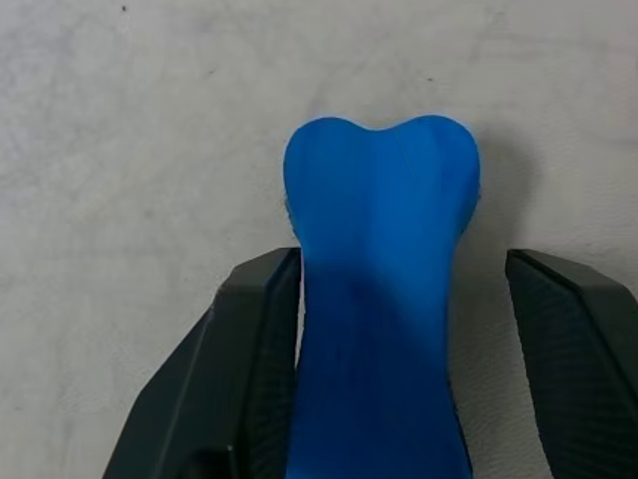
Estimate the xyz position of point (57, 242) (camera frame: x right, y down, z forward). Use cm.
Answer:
(-5.5, 0.0, 12.5)

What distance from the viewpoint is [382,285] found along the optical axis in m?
0.100

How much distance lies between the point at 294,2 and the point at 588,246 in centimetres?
8.2

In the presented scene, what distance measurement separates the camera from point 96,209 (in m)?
0.126

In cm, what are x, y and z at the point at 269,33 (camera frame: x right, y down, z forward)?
(-1.1, -4.6, 13.0)

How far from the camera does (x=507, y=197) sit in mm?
113

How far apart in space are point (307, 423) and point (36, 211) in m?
0.076

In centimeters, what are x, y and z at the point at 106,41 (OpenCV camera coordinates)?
(-4.9, -4.6, 13.4)

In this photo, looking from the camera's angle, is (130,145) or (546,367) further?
(130,145)

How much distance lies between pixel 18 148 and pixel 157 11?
0.044 m

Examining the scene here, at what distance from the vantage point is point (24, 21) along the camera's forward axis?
138 millimetres

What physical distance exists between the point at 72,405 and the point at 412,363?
67 millimetres

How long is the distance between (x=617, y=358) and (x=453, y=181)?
0.046m

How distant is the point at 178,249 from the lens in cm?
12.1

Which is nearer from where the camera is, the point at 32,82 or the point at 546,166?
the point at 546,166

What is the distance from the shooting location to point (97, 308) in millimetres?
121

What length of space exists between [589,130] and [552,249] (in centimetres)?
2.7

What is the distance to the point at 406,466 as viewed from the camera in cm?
8.9

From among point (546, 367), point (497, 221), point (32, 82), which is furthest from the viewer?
point (32, 82)

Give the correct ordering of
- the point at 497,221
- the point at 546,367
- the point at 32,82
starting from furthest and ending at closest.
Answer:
1. the point at 32,82
2. the point at 497,221
3. the point at 546,367

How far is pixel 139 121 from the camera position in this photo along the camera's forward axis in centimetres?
12.9

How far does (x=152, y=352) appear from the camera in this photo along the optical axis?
0.117 m

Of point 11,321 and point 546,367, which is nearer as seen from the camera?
point 546,367
